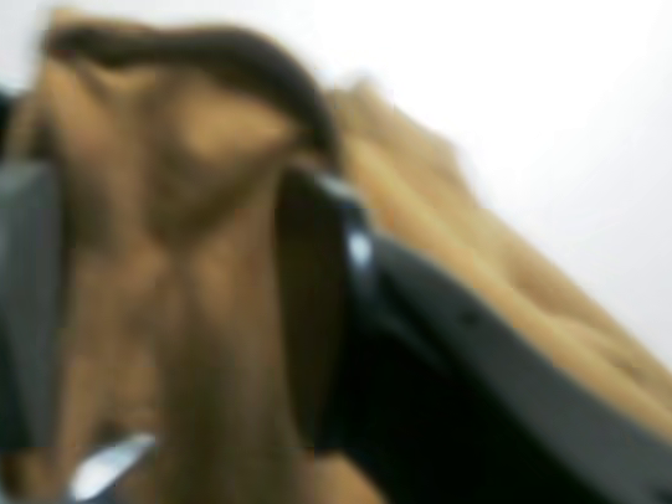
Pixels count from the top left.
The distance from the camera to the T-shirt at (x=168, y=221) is 202 mm.
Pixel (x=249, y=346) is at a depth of 203 mm.
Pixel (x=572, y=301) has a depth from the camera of 225 mm.
